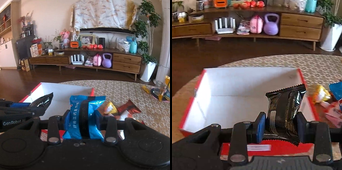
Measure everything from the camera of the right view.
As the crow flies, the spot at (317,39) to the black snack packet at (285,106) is 1.8 metres.
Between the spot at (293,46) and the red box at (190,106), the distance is 1.7 metres.
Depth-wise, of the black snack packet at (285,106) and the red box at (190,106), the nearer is the black snack packet.
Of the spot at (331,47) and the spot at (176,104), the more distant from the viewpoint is the spot at (331,47).
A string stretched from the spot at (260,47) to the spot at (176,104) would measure 1.5 metres.
